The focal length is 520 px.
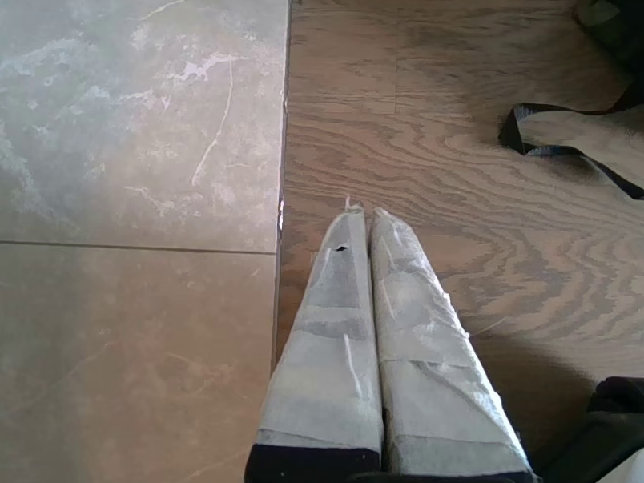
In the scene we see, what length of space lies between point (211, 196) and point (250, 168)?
0.185ft

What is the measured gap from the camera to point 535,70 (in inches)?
24.27

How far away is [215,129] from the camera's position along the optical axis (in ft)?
1.999

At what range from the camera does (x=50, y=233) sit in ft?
1.975

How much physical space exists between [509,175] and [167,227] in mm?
407

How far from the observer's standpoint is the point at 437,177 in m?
0.609

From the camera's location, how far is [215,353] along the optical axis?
59.4 cm

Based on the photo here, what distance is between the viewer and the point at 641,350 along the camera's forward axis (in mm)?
600

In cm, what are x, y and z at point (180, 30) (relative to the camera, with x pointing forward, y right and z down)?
(61.6, -16.7, -25.0)

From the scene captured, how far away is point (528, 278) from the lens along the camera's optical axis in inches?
23.76

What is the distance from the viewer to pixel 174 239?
0.602m

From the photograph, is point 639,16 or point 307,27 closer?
point 639,16

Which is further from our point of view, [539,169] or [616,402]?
[539,169]

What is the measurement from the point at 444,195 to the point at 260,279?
23.6cm

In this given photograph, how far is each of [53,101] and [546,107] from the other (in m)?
0.581

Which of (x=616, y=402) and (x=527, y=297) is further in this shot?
(x=527, y=297)

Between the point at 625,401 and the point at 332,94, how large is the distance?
458mm

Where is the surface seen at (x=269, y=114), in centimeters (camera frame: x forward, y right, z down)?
(61.1, -6.1, -14.9)

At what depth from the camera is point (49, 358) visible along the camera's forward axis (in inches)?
23.45

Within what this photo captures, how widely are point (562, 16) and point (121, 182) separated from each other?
0.560m

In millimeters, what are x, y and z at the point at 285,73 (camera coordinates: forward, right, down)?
(614, -42, -199)
